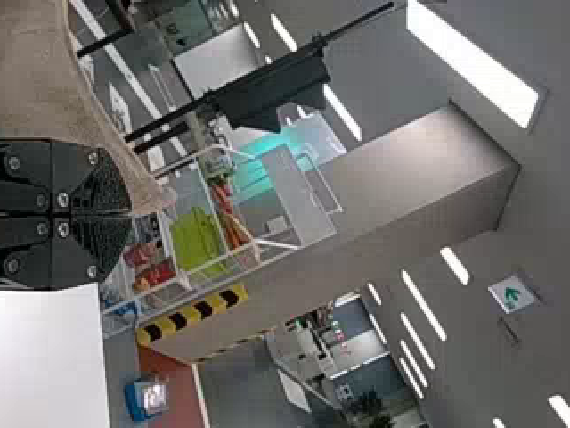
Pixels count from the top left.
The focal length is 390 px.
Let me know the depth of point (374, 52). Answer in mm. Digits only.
3894
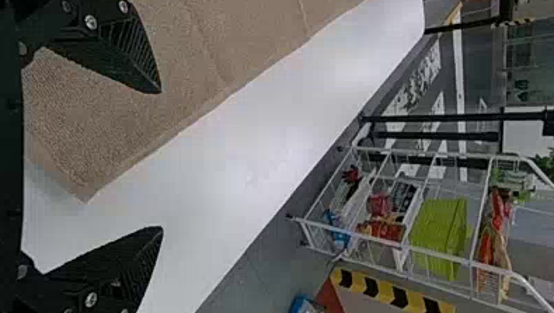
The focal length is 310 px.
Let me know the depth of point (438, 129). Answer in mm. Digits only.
4276
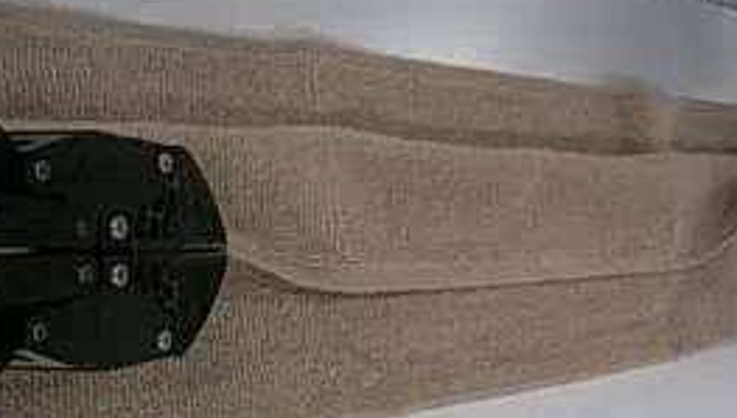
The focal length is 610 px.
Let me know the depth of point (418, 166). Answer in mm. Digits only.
258
